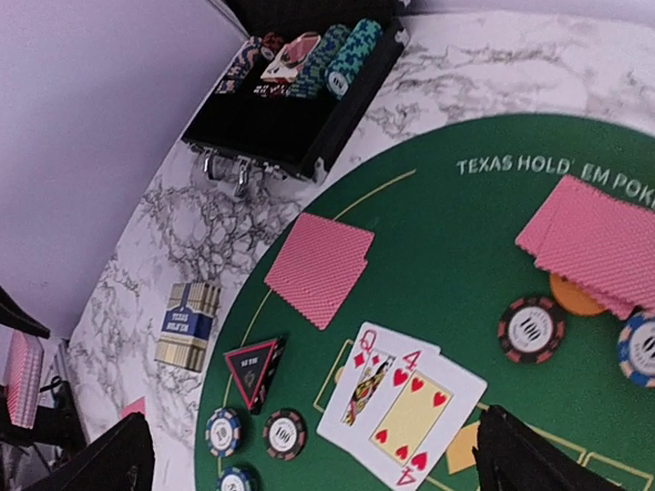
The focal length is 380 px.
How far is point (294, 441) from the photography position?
256mm

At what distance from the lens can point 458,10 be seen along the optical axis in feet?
1.173

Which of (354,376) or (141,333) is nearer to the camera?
(354,376)

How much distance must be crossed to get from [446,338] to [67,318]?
71.7cm

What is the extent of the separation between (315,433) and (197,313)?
174 millimetres

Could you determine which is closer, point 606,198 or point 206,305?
point 606,198

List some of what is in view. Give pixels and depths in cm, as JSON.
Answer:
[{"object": "open black case", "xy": [300, 82], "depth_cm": 38.4}, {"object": "orange disc button", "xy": [574, 298], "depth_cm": 19.0}]

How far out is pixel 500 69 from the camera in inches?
11.52

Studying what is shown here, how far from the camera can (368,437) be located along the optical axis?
9.07 inches

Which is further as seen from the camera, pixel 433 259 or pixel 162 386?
pixel 162 386

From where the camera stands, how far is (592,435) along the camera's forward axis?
0.510 feet

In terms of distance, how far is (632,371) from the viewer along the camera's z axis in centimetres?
14.7

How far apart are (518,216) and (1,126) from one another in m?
0.712

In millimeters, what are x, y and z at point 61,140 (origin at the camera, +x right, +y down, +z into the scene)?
(-450, -180, 523)

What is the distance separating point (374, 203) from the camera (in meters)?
0.311

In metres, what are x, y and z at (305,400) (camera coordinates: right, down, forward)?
(-0.016, 0.116, 0.271)

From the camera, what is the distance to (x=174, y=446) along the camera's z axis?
1.084 ft

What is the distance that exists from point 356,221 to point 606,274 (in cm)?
19.6
